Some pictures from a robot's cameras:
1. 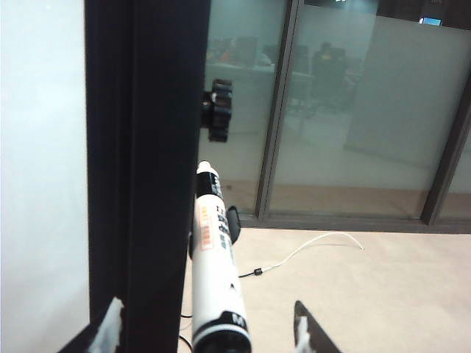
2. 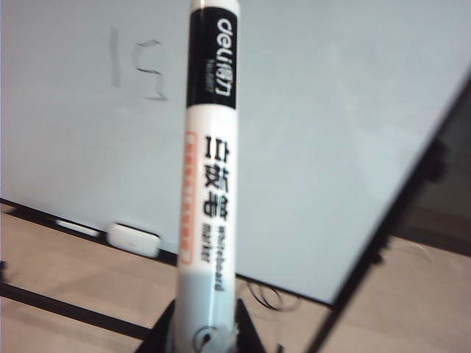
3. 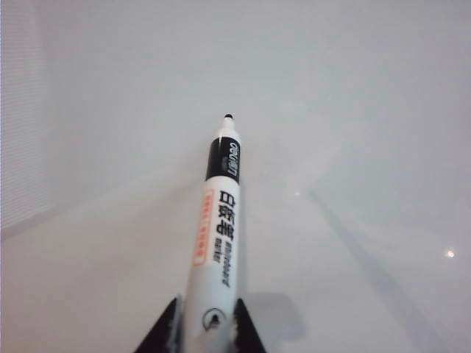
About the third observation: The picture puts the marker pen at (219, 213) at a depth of 11.9 cm.
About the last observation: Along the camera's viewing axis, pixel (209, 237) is 10.9 cm out.
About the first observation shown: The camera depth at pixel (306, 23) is 149.6 cm.
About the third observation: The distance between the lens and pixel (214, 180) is 13.2 cm.
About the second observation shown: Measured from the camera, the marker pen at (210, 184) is 9.2 cm away.
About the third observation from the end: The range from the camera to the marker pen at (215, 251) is 11.3 cm.
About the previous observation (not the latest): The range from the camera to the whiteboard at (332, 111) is 63.3 cm.
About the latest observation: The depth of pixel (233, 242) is 11.3 cm.
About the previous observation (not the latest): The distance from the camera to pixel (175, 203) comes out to 80.1 cm.
